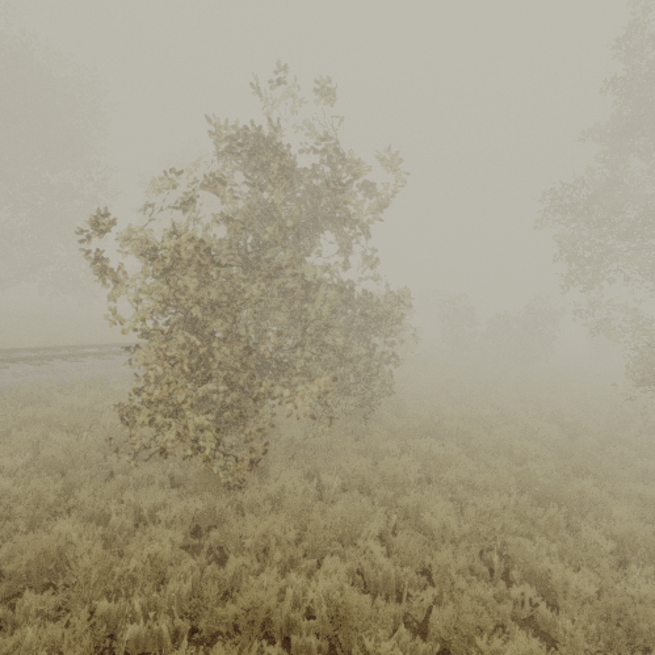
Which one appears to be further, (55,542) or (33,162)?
(33,162)

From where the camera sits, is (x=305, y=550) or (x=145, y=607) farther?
(x=305, y=550)

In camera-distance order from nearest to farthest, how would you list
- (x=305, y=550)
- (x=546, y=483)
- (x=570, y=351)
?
(x=305, y=550) → (x=546, y=483) → (x=570, y=351)

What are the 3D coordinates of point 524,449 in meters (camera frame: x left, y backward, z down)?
(-4.56, -9.64, 2.81)

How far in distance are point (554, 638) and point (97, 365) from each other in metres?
13.8

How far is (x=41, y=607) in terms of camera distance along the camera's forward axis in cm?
432

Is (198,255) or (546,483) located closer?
(198,255)

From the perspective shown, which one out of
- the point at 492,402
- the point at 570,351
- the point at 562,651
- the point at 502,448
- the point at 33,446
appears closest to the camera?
the point at 562,651

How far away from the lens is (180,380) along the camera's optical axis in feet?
18.4

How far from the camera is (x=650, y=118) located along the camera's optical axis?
1301 cm

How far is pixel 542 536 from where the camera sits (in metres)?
6.10

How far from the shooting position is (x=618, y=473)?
906cm

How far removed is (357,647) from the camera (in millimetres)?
4166

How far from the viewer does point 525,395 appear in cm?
1713

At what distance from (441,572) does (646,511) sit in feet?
15.5

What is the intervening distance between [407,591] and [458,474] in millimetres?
3179

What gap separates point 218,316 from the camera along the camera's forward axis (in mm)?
6671

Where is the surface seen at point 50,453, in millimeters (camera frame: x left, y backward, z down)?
(4733, -7412, 2150)

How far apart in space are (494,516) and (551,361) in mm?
26361

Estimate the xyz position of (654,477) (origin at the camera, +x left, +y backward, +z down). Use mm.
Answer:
(-7447, -9424, 3396)

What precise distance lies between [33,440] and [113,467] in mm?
2224

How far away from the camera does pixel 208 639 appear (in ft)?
14.4

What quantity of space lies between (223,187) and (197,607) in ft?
18.7
